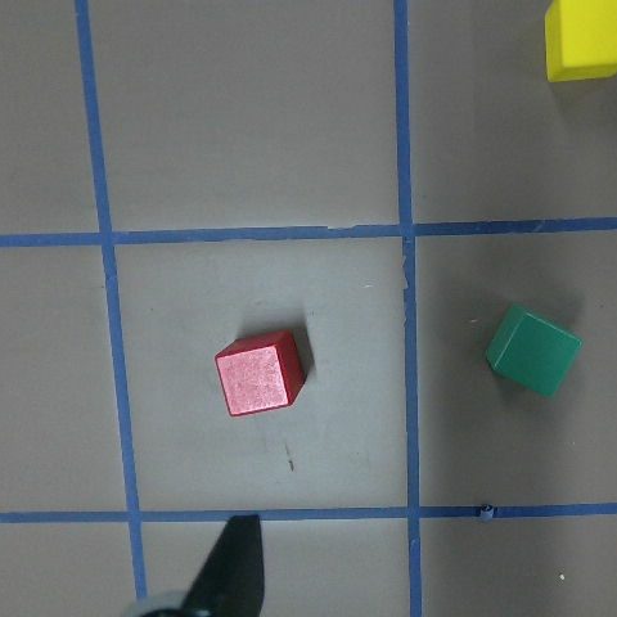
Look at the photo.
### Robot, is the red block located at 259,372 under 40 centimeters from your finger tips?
yep

